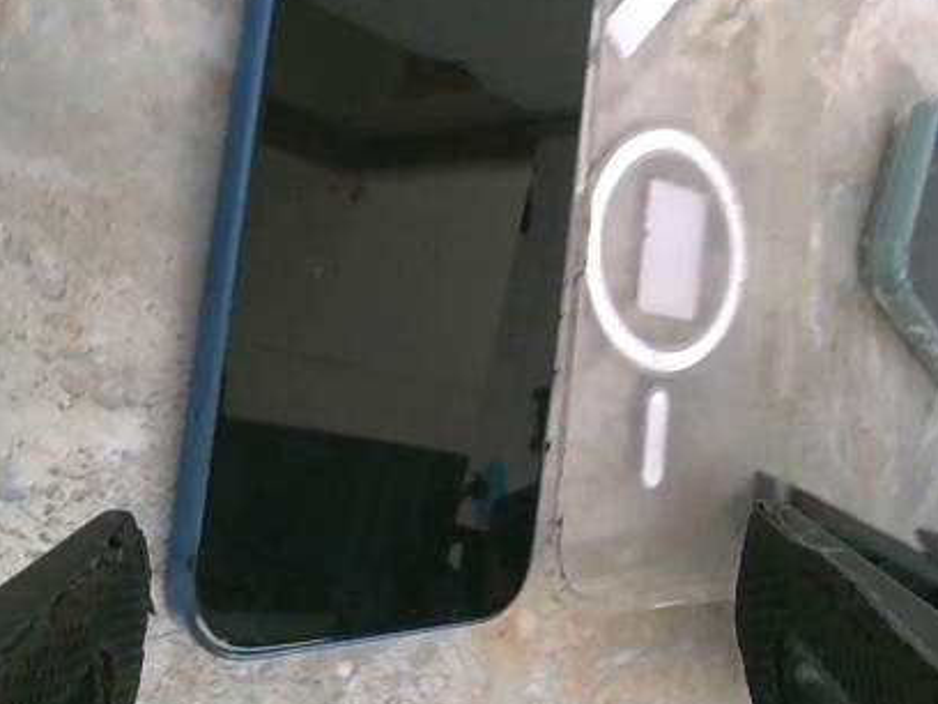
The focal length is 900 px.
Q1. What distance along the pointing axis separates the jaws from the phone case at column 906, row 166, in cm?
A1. Around 18.7 centimetres forward.

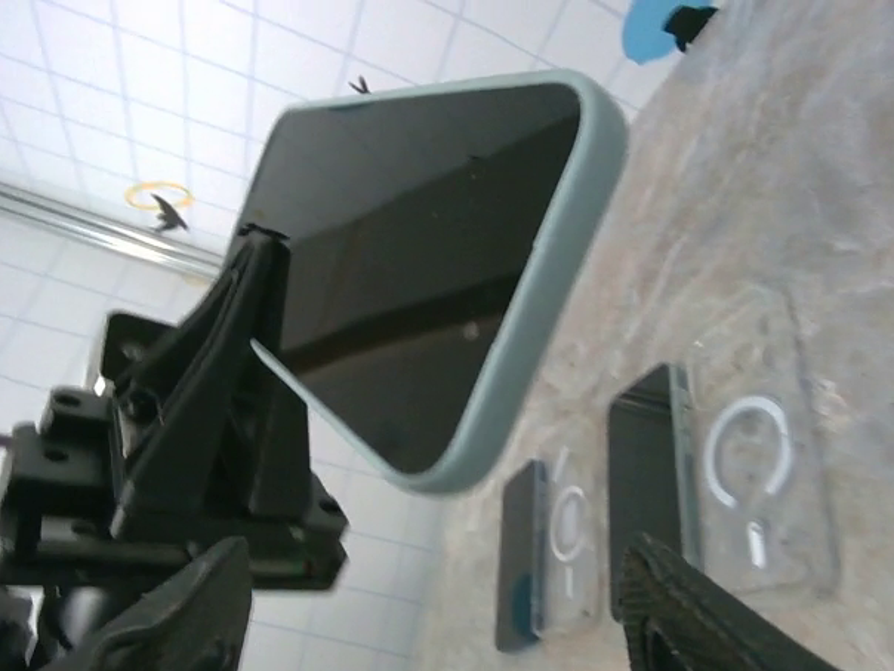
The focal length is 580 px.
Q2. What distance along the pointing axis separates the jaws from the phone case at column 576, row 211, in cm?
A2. Around 1.6 centimetres forward.

